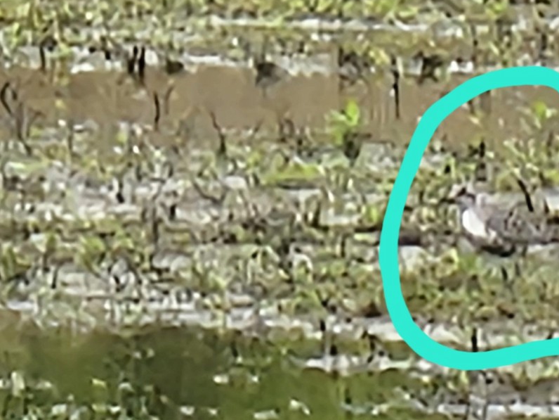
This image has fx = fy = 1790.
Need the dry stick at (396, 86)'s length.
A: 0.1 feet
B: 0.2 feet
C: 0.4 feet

C: 0.4 feet

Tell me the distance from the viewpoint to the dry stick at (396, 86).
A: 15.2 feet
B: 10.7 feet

B: 10.7 feet

